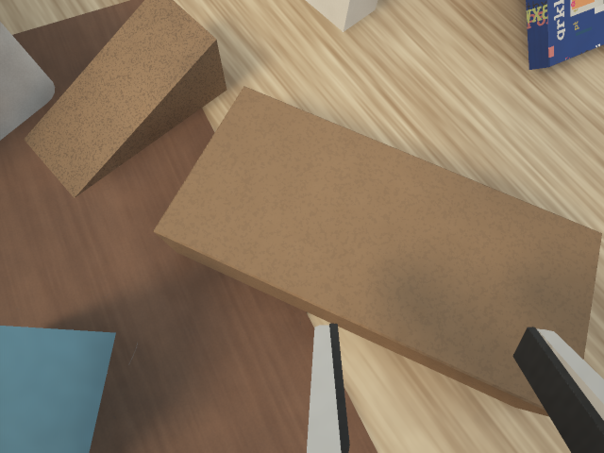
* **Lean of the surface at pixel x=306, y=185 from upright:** 90°
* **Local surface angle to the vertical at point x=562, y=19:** 51°
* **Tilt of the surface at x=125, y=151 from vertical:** 0°
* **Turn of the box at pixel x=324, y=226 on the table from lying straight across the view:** 24°
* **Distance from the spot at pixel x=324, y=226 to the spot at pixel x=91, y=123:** 14 centimeters
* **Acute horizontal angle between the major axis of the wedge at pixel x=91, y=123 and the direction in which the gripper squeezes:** 46°
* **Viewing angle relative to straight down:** 19°
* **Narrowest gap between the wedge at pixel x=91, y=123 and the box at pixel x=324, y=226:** 3 centimeters
